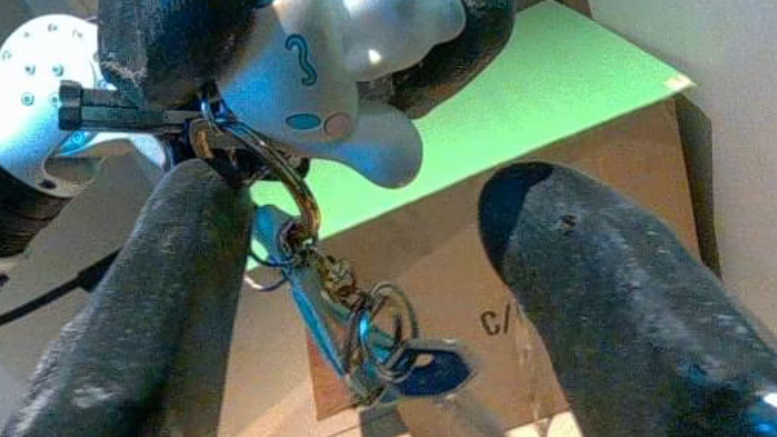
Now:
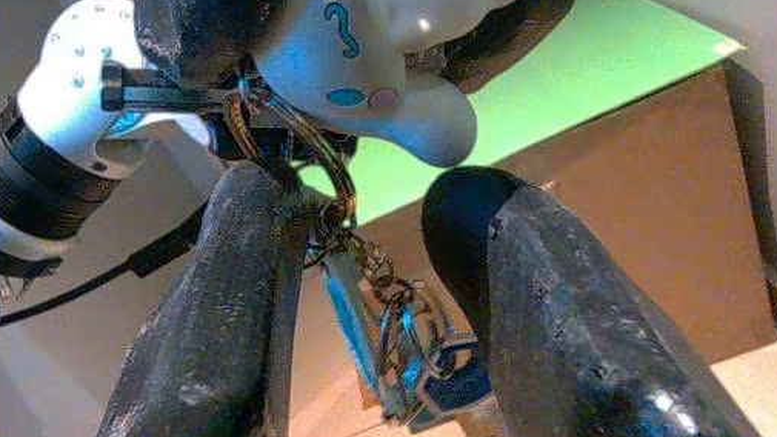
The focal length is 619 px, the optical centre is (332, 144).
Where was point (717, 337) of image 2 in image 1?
hidden
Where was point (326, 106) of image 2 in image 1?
moved
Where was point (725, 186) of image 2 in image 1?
[672, 215]
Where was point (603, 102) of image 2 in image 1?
[560, 129]
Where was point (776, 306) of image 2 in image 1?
hidden
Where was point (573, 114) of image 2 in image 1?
[530, 140]
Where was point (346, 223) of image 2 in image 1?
moved
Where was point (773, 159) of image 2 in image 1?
[718, 190]
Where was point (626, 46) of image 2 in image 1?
[585, 75]
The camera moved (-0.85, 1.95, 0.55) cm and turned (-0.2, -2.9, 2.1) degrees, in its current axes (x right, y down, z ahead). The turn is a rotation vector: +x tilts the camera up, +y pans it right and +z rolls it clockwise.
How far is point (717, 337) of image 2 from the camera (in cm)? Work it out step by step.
In image 1: hidden, so can't triangulate
Depth by eye ~ 87.0 cm
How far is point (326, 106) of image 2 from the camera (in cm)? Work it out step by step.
In image 1: it moved, so can't triangulate
Depth by eye ~ 9.3 cm
